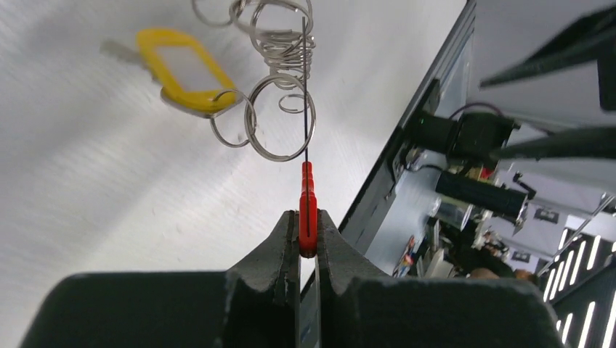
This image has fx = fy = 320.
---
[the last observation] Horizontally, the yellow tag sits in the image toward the left.
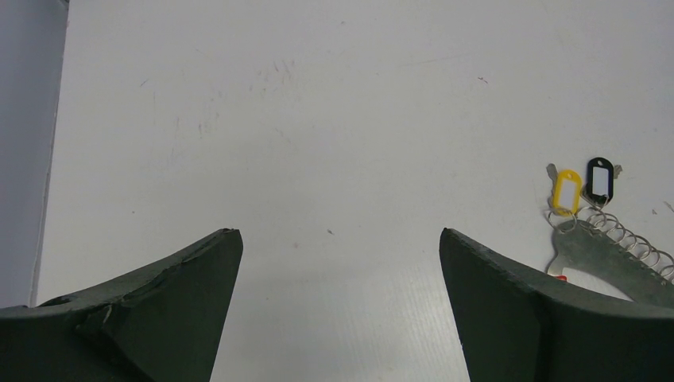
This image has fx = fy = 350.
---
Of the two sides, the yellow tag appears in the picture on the right.
